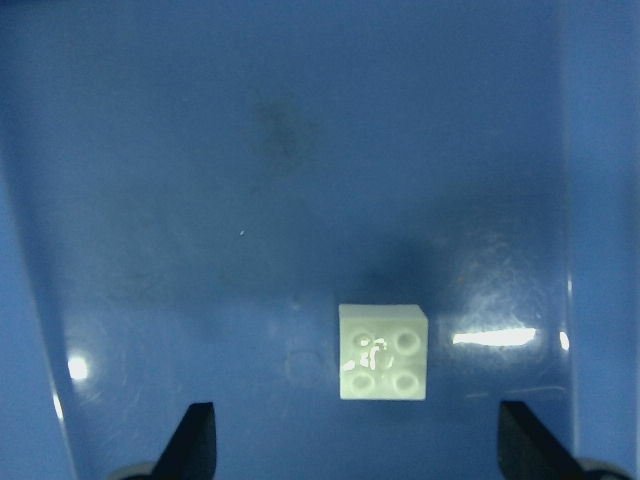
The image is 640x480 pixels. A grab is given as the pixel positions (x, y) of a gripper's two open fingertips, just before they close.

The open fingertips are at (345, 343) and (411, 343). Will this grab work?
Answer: No

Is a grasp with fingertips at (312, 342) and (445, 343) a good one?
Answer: Yes

